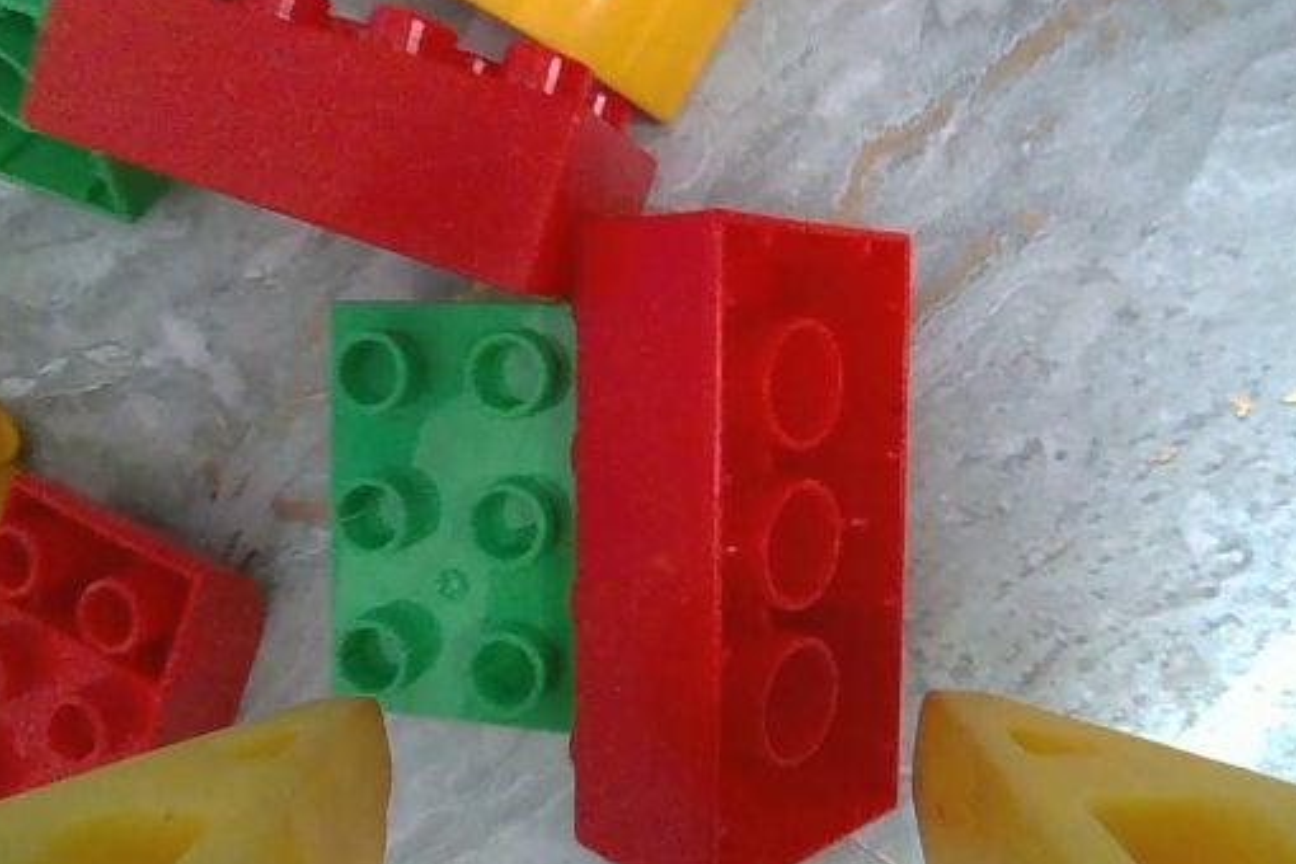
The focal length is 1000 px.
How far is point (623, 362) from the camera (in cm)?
9.5
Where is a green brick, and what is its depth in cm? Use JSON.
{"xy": [451, 512], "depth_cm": 11.2}
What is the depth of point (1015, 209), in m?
0.114
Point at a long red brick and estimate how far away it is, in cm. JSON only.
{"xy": [743, 555], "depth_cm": 9.5}
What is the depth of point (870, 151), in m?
0.117
